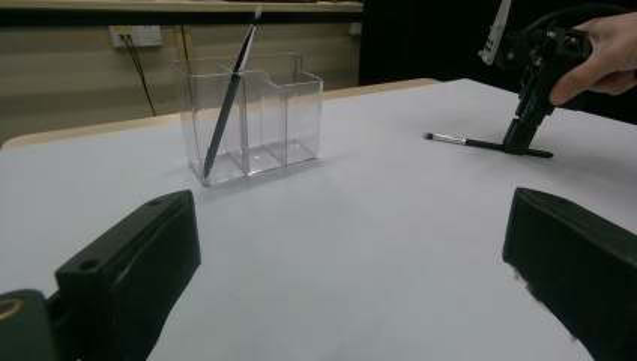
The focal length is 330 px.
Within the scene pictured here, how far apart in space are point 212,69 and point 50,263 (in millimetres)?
198

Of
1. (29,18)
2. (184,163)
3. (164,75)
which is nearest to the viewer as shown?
(184,163)

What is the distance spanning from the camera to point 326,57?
1.849 meters

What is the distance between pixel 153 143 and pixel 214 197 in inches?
5.44

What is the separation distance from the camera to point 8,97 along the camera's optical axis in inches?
44.05

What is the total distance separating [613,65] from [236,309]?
38.7 centimetres

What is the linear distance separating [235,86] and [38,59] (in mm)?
1291

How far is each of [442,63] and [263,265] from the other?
1412 mm

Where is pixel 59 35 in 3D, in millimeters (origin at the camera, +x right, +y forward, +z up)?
(-904, 1124, 505)

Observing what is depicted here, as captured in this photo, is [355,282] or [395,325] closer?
[395,325]

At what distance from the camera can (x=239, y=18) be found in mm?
1095

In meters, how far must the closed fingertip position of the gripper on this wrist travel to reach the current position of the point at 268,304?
0.114

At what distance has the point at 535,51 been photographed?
33.2 cm

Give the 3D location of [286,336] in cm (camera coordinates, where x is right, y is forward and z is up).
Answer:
(-1.8, 17.9, -8.6)

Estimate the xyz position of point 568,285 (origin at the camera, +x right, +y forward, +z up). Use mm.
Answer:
(55, 71, -23)

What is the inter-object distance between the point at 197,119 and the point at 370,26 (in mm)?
1346

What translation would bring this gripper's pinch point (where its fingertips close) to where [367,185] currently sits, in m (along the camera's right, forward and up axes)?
(0.037, 0.205, 0.002)

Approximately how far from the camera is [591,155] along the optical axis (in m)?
0.404

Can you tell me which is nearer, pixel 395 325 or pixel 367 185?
pixel 395 325

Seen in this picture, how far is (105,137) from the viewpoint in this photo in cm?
37.5

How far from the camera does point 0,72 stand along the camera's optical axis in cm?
108.3

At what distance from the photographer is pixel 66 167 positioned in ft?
1.040

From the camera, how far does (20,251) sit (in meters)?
0.222

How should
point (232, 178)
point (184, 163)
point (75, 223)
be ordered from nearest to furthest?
point (75, 223)
point (232, 178)
point (184, 163)

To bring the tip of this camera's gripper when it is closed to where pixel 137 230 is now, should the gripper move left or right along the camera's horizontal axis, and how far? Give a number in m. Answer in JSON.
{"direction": "left", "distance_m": 0.048}

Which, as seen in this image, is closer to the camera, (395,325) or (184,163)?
(395,325)

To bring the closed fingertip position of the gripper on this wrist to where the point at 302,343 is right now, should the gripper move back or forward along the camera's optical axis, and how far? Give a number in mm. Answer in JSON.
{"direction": "forward", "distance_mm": 62}
